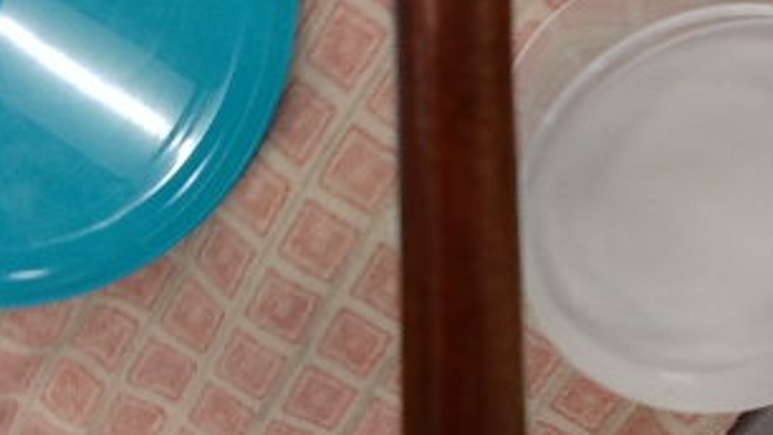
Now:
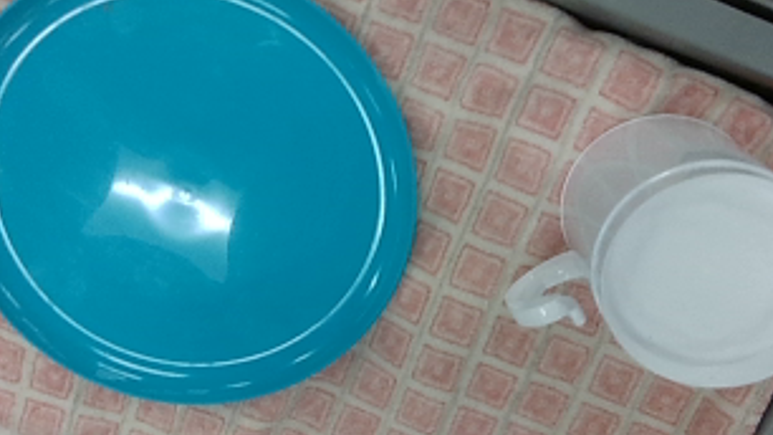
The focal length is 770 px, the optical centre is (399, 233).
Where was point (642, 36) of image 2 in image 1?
out of view
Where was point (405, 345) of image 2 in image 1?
[243, 265]
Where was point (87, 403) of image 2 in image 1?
out of view
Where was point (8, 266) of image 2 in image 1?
out of view
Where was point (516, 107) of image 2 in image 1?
out of view
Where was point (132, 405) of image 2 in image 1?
out of view
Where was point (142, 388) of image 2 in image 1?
out of view
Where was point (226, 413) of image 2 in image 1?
out of view
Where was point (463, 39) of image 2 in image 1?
out of view
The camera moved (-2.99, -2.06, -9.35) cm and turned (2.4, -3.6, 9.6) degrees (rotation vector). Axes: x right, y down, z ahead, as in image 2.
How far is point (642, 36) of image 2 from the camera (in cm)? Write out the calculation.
In image 1: out of view, so can't triangulate
Depth by eye: about 27.2 cm
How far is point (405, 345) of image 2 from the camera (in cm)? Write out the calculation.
In image 1: (243, 265)
Lens distortion: small
With the camera's turn undone = (243, 265) rotated by (-2.4, 3.6, -9.6) degrees = (302, 318)
Shift in x = 302 - 405 = -103 px
Pixels from centre = 302 - 399 = -97 px
Depth = (focal length * move right - pixels from centre * move ahead) / shift = (770 * (-2.99) - (-97) * (-9.35)) / (-103) = (-2302.3 - 906.95) / (-103) = -3209.25 / (-103) = 31.2 cm
